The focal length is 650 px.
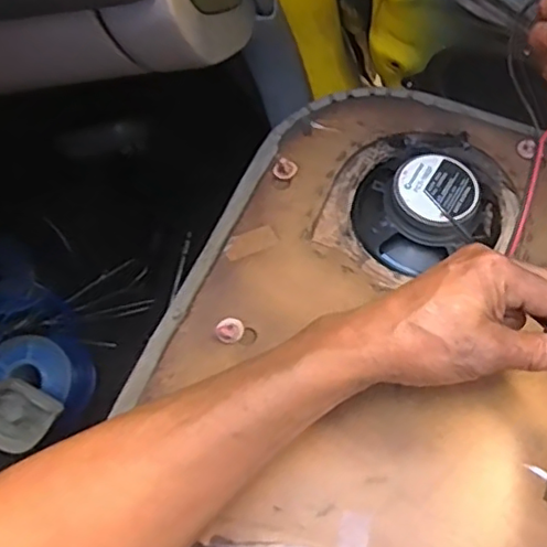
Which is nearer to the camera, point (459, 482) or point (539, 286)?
point (539, 286)

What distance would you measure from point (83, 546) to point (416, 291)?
204mm

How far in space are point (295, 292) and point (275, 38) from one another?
0.282m

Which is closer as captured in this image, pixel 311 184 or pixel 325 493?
pixel 325 493

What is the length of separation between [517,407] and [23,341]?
1.777 ft

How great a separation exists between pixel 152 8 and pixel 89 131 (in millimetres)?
519

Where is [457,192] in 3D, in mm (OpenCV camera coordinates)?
(143, -63, 485)

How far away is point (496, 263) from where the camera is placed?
13.92 inches

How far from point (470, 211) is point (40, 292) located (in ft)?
1.720

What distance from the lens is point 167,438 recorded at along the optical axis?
1.160 ft

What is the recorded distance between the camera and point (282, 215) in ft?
1.654

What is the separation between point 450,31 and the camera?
0.505 metres

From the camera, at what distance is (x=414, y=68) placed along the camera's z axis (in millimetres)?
591

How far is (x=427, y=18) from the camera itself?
512mm

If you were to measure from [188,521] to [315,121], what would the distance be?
1.058ft

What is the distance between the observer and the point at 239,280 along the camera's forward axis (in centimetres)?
48.1

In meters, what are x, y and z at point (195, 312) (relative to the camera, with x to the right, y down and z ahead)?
(-0.048, 0.025, 0.470)

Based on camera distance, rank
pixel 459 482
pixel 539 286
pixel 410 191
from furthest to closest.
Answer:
pixel 410 191, pixel 459 482, pixel 539 286

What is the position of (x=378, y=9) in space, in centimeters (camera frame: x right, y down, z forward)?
(9.3, -23.2, 55.1)

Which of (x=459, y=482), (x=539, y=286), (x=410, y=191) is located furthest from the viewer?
(x=410, y=191)

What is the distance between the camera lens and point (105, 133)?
837 mm

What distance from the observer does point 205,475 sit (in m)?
0.354
